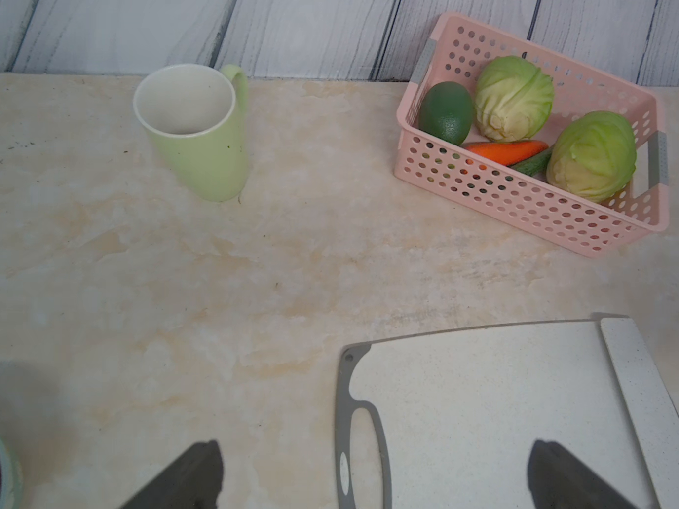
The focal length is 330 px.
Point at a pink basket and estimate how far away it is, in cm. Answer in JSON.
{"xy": [586, 226], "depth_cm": 35.1}
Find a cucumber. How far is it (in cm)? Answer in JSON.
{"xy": [543, 156], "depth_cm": 41.4}
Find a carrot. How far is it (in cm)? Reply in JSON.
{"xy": [507, 154], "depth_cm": 40.6}
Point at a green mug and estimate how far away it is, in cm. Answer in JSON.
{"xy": [188, 99], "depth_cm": 30.9}
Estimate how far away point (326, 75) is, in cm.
46.4
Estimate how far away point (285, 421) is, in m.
0.284
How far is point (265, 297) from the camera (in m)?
0.323
